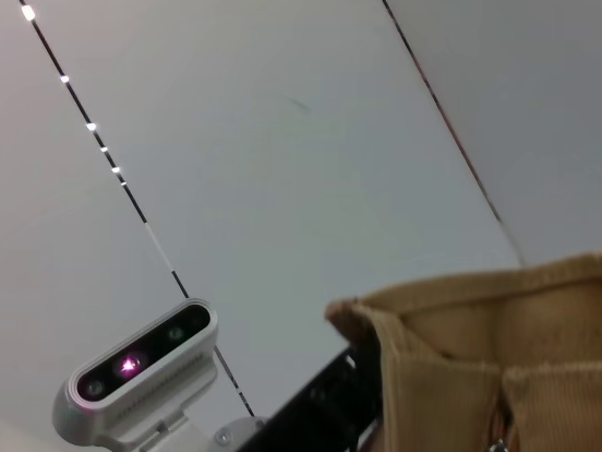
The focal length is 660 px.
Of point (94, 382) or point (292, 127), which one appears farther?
point (292, 127)

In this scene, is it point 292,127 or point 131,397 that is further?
point 292,127

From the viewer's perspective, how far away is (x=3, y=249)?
0.740m

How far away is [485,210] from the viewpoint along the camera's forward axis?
876 millimetres

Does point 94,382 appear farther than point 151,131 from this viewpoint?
No

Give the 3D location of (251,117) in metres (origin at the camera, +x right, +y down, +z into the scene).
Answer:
(-0.061, -0.134, 0.819)

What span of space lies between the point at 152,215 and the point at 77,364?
18.3 cm

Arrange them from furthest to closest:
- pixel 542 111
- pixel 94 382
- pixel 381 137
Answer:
pixel 381 137 → pixel 542 111 → pixel 94 382

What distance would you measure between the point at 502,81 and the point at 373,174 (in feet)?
0.630

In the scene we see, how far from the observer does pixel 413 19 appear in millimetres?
848

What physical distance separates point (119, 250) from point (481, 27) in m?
0.485

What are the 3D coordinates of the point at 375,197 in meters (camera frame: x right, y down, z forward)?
(0.096, -0.037, 0.847)

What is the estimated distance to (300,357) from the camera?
0.807 m

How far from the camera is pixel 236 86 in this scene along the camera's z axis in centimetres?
81.8

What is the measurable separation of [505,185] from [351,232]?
20.9 centimetres

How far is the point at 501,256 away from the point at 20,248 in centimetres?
59.0

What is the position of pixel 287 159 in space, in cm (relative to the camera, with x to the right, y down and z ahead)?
(-1.7, -8.2, 82.5)

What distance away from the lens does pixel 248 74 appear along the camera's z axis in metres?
0.823

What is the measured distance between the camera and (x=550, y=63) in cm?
68.9

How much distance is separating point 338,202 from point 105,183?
0.280 metres

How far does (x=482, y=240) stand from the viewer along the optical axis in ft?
2.859

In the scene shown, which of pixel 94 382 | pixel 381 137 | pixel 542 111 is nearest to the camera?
pixel 94 382

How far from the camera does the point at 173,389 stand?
1.284ft
